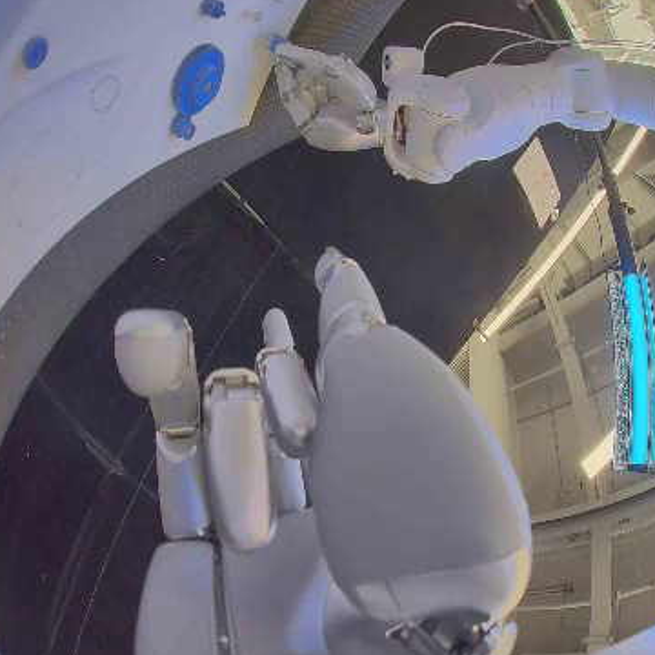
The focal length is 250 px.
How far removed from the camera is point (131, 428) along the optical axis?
553mm

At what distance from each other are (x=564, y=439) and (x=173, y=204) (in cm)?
324.4

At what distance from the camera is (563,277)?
2.17 m

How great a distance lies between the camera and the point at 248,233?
2.984 feet

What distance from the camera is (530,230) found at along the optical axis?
0.90 meters

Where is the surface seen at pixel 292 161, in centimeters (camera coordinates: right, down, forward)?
(-14.8, -53.7, 90.9)

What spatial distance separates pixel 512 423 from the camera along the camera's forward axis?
217.9 cm

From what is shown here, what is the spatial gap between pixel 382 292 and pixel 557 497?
263.6cm

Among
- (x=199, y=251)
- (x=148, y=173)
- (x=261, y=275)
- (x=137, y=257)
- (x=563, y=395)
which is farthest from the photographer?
(x=563, y=395)

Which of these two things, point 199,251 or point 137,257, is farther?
point 199,251

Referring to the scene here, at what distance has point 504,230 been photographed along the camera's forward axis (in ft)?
3.02

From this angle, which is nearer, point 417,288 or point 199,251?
point 199,251

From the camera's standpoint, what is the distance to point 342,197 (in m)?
0.95

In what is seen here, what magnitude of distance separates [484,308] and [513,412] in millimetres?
2034

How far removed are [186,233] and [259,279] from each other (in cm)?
29.8

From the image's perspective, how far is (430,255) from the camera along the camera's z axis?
1.01 m

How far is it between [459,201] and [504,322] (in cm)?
218.2

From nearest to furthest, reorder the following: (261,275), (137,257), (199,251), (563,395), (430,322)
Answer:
(137,257) < (199,251) < (261,275) < (430,322) < (563,395)

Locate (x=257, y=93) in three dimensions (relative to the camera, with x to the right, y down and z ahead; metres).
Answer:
(-0.108, -0.279, 0.301)

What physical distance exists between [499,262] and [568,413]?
215.9 centimetres

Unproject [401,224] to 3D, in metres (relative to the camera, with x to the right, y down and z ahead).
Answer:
(0.304, -0.351, 0.974)

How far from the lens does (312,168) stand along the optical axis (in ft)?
3.01

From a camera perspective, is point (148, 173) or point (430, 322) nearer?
point (148, 173)
